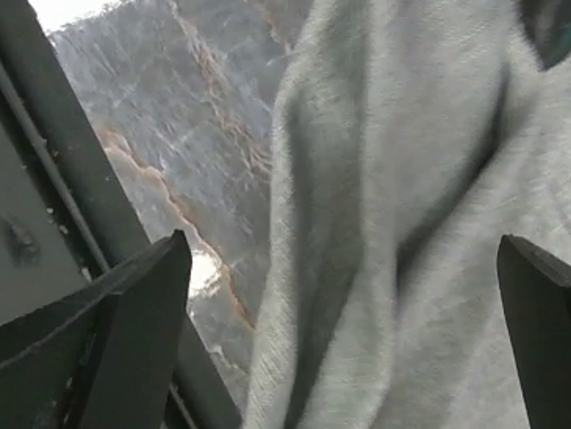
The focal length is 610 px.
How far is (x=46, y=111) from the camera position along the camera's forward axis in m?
0.211

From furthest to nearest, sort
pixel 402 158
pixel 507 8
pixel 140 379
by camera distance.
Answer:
pixel 402 158, pixel 507 8, pixel 140 379

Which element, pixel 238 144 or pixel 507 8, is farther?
pixel 238 144

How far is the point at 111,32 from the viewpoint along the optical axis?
7.98 inches

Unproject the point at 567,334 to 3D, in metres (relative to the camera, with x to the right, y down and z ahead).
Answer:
(0.048, 0.020, 0.101)

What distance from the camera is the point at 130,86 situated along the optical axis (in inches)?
8.15

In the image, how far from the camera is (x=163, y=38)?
204 mm

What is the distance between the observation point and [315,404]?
0.208m

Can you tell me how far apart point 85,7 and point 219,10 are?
43 millimetres

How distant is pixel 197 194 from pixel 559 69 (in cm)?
13.4

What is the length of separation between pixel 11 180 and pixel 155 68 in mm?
61

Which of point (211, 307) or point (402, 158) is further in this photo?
point (211, 307)

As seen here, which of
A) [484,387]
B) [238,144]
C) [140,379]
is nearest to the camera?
[140,379]

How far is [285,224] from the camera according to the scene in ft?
0.642

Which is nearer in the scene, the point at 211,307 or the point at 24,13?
the point at 24,13

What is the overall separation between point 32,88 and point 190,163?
57mm

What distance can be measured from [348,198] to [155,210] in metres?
0.066

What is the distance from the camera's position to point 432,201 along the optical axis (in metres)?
0.202

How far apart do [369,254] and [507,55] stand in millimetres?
77

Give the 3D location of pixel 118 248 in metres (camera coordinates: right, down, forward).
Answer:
(-0.058, 0.011, 0.222)

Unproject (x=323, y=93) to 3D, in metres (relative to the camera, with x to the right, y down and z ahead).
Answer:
(0.012, -0.039, 0.196)

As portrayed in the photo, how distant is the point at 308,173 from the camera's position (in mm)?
204

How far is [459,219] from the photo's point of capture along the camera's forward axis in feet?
0.668
